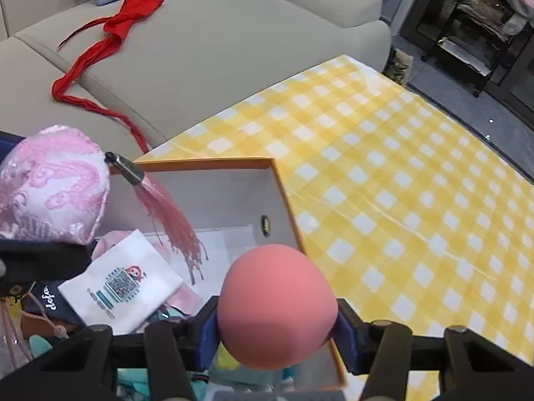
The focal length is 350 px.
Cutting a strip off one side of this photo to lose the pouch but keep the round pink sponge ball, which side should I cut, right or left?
left
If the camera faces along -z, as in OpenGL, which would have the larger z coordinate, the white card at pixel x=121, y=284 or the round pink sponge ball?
the round pink sponge ball
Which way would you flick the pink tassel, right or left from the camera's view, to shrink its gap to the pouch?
left
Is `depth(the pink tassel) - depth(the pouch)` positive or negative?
positive
